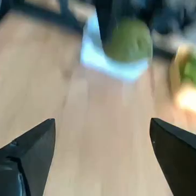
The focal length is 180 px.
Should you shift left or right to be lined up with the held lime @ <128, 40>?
Hmm, right.
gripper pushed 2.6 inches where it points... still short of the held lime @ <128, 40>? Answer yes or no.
Yes.
